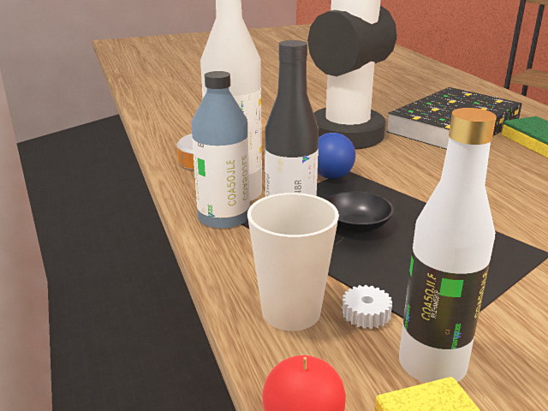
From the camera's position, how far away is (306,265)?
0.516 m

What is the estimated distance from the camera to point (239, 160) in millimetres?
696

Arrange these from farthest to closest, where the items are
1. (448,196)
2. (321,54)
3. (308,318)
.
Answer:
(321,54) > (308,318) > (448,196)

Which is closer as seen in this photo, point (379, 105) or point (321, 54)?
point (321, 54)

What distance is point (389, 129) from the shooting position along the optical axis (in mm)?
1027

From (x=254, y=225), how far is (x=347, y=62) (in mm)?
467

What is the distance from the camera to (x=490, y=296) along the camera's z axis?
603mm

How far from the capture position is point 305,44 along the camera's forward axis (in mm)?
602

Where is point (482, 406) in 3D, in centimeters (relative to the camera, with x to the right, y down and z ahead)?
(17.0, 16.4, 47.7)

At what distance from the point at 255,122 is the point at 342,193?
0.144m

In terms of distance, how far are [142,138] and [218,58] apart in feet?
1.132

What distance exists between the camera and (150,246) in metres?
2.204

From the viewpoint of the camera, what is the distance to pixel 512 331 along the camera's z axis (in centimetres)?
55.9

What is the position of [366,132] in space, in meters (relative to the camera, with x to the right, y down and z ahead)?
(0.149, -0.119, 0.946)

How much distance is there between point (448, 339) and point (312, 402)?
0.432 feet

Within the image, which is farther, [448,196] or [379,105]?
[379,105]

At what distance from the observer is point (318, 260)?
20.49 inches

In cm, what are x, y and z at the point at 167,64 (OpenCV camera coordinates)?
(-26.4, -34.9, 144.5)

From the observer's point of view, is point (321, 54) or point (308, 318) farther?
point (321, 54)

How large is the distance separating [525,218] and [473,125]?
0.403 metres

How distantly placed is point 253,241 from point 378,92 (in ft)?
2.630

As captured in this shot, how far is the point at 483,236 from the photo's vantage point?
43.5 centimetres

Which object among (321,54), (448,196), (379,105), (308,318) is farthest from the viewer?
(379,105)
